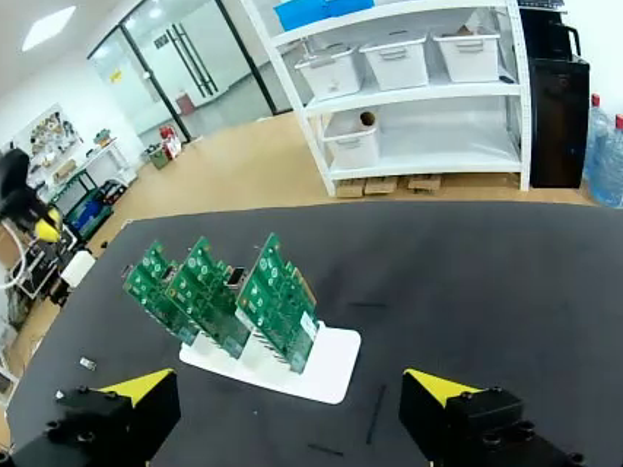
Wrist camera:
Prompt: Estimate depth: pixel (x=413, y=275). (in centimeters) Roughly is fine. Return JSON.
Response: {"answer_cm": 33}

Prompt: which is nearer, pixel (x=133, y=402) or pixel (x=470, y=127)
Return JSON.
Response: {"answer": "pixel (x=133, y=402)"}

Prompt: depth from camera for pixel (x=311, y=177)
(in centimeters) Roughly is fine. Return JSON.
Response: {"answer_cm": 208}

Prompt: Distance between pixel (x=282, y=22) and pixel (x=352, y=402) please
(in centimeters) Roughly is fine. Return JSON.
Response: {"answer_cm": 149}

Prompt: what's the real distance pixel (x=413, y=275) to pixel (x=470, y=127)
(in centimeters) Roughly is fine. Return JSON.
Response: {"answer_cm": 168}

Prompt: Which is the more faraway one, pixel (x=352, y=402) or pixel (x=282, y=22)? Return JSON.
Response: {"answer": "pixel (x=282, y=22)"}

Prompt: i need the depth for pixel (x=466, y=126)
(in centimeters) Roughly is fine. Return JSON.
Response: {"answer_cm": 164}

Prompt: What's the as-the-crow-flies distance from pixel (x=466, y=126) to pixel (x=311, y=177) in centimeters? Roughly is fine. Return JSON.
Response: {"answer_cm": 108}

